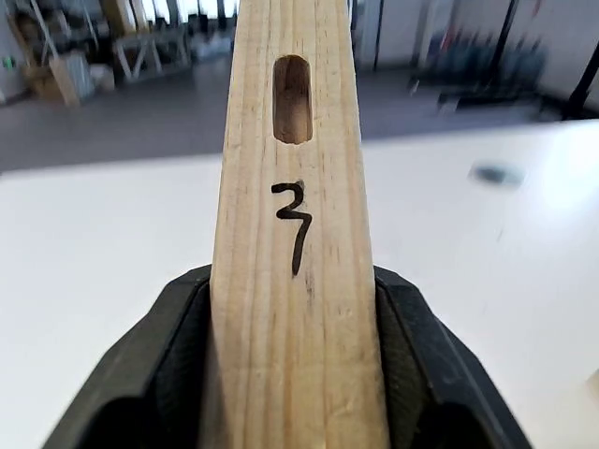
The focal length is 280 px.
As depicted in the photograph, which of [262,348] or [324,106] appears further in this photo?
[324,106]

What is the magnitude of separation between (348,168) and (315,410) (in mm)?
66

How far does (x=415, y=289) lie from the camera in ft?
0.245

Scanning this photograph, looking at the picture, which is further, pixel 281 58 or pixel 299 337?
pixel 281 58

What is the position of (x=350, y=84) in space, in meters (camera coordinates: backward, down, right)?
(-0.099, -0.056, 0.018)

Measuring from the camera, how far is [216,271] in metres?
0.077

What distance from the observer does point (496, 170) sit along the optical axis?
0.322 meters

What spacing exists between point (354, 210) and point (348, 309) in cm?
2.8

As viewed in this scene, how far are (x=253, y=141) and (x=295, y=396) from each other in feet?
0.243

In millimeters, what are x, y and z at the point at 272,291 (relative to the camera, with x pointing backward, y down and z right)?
(-74, 12, -7)

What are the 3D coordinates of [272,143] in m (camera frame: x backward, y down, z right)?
(-0.091, -0.033, -0.009)

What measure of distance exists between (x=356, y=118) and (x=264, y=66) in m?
0.038

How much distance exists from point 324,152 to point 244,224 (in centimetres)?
3.4

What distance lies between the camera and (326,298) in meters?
0.073

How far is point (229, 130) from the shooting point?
0.093 meters

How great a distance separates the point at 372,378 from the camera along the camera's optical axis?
67mm

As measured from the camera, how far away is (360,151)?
90 mm

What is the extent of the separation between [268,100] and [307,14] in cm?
4.3

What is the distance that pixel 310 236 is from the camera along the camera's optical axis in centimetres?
8.0

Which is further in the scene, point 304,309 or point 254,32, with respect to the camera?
point 254,32

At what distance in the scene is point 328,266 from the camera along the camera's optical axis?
3.01 inches
